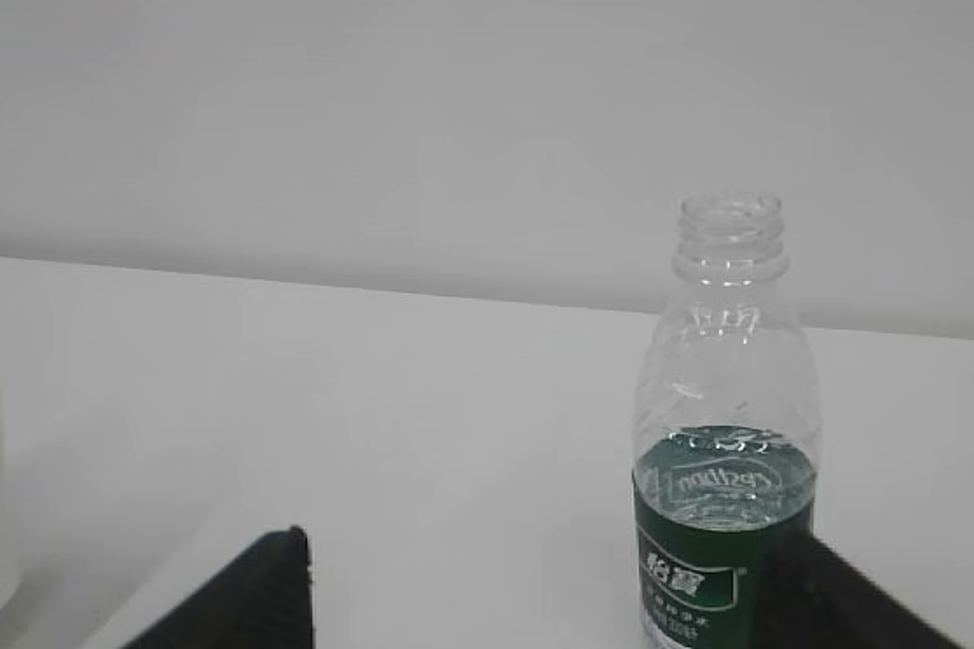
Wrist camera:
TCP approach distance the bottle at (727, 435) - 12 centimetres
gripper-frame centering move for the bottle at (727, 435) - Right: 6 centimetres / down: 5 centimetres
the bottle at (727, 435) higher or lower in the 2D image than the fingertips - Higher
